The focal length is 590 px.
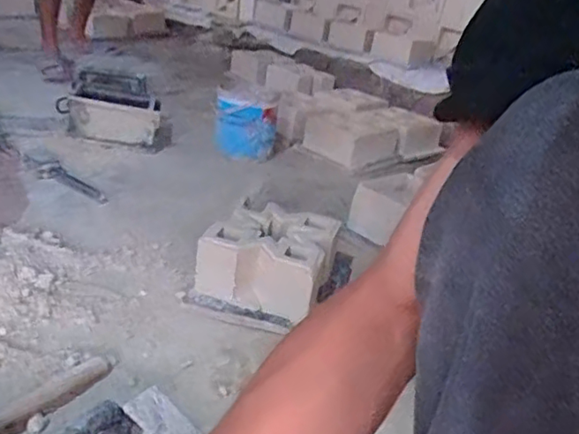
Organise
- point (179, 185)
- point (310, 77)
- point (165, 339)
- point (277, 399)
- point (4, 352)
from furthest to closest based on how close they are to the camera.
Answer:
point (310, 77)
point (179, 185)
point (165, 339)
point (4, 352)
point (277, 399)

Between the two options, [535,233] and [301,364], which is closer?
[535,233]

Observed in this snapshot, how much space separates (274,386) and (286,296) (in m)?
0.640

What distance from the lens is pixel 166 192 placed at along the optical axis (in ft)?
4.572

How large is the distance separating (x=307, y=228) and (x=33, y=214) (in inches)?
21.59

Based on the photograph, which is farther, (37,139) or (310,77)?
(310,77)

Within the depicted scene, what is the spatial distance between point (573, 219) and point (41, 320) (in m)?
0.834

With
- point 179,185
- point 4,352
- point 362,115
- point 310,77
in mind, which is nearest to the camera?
point 4,352

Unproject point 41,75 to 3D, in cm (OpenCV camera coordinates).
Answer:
(-87.2, -49.7, 208.1)

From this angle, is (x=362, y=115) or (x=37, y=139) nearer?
(x=37, y=139)

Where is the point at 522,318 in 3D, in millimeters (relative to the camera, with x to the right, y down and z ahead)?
(92, 40, 234)

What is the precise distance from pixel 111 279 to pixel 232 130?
75.7cm

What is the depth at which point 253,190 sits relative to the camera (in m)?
1.503

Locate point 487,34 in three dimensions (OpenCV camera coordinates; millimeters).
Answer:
(100, -92, 300)

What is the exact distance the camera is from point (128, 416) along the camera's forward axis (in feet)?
2.315

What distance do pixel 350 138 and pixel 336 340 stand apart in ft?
4.990

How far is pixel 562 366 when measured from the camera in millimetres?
232

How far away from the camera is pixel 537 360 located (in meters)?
0.235

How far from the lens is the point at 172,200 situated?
4.428 feet

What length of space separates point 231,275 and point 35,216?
1.480ft

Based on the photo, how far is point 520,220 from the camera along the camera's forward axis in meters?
0.228

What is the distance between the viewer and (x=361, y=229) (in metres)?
1.335

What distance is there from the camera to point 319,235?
3.443 feet
